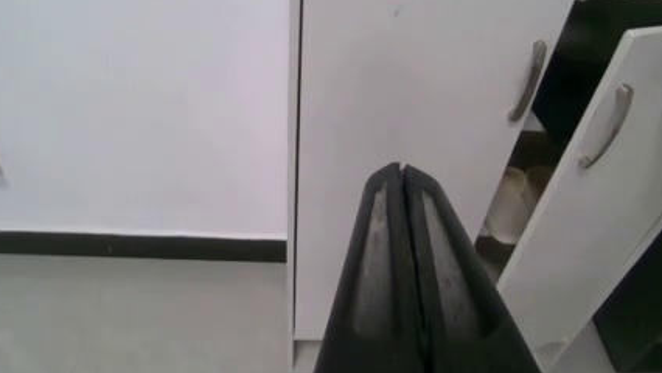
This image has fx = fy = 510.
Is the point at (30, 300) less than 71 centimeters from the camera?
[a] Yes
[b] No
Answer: [b]
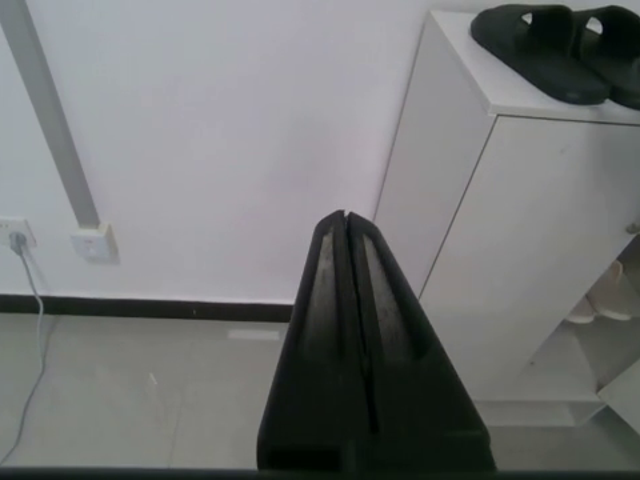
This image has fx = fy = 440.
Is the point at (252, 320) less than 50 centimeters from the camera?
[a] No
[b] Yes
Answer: [a]
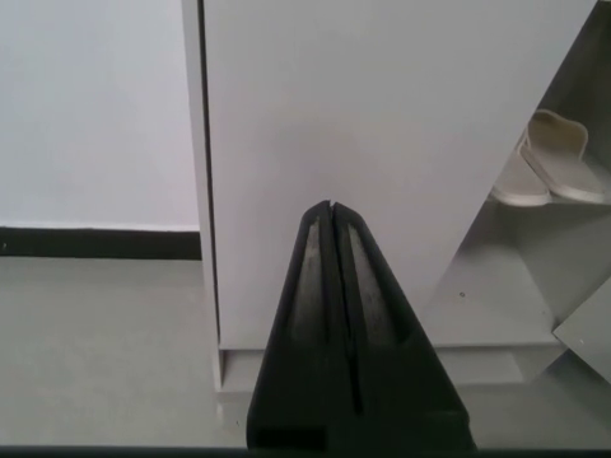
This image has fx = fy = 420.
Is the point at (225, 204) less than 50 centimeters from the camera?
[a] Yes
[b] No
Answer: [a]
